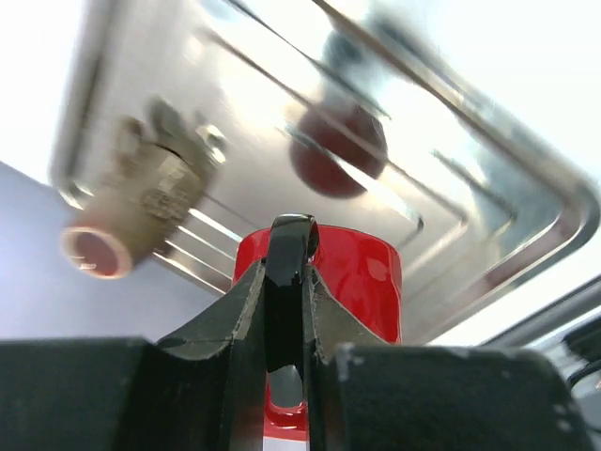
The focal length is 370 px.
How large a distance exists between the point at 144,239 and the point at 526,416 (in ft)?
0.748

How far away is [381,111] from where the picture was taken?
0.755ft

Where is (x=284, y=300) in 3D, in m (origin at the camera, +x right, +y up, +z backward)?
(-0.005, -0.023, -0.120)

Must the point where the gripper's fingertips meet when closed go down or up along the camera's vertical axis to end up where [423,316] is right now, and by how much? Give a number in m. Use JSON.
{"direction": "down", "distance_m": 0.058}

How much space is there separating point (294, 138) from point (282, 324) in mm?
160

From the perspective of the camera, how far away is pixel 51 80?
0.842 ft

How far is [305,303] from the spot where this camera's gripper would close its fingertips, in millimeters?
50

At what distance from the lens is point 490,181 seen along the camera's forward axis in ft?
0.797

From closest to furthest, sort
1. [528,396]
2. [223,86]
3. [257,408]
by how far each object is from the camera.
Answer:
[528,396] → [257,408] → [223,86]

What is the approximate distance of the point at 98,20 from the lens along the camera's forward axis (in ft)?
0.725

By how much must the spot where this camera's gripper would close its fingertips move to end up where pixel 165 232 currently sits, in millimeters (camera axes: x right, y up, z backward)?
(-83, 15, -95)

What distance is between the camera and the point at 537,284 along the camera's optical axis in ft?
0.936

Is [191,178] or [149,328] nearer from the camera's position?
[191,178]

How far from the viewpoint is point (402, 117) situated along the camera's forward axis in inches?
9.06

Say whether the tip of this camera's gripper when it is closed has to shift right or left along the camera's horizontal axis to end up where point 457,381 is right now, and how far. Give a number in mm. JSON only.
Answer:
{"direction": "right", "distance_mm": 19}

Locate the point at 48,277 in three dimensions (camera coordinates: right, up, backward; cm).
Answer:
(-21.2, -4.0, -30.9)

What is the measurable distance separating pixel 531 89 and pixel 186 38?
0.678 ft

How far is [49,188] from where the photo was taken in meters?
0.315

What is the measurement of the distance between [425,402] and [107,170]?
0.316 metres

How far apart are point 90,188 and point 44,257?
0.077m

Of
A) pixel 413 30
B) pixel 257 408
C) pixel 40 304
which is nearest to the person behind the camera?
pixel 257 408

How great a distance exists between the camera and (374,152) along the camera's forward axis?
24.7 centimetres

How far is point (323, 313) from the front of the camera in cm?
9.2

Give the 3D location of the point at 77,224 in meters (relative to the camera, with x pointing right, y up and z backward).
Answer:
(-0.130, 0.003, -0.216)

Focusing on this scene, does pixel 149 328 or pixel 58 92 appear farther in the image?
pixel 149 328

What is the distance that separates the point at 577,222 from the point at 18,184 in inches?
17.32

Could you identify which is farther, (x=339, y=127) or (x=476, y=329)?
(x=476, y=329)
